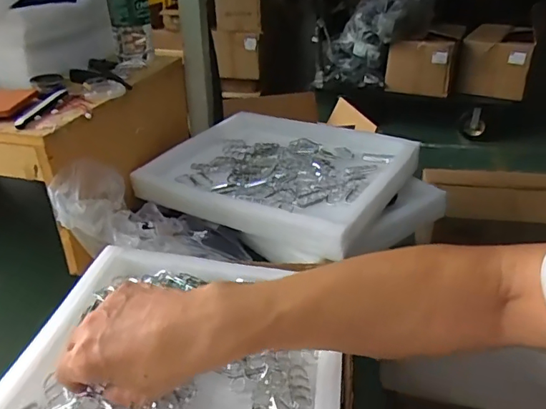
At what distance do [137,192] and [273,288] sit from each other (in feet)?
1.499

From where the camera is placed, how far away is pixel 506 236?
162.2 cm

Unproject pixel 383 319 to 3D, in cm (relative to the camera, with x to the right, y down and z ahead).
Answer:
(8.4, 8.8, 37.6)

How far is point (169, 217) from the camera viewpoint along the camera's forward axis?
0.734 metres

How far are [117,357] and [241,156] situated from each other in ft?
1.685

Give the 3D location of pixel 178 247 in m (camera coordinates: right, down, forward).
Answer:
(-0.122, 0.055, 0.640)

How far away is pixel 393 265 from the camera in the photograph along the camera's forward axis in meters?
0.378

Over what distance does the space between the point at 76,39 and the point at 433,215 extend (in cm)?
62.3

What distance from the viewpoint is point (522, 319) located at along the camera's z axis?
369 mm

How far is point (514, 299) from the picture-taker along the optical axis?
0.368 m

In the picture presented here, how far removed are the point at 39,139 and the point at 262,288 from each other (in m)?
0.356

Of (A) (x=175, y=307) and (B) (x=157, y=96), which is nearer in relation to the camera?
(A) (x=175, y=307)

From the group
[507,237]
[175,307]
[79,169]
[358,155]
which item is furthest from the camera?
[507,237]

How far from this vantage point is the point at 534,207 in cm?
170.3

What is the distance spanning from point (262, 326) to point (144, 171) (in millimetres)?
466

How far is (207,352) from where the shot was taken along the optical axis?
34.3 centimetres

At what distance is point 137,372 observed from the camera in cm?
34.5

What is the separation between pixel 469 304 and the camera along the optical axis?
0.372 m

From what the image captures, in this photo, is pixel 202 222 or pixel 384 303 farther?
pixel 202 222

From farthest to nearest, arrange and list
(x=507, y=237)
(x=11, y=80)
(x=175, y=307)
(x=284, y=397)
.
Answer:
(x=507, y=237) > (x=11, y=80) > (x=284, y=397) > (x=175, y=307)

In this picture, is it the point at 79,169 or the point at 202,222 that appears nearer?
the point at 79,169

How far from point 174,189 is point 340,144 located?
0.944ft

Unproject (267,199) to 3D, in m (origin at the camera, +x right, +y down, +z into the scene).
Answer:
(-0.007, -0.007, 0.696)
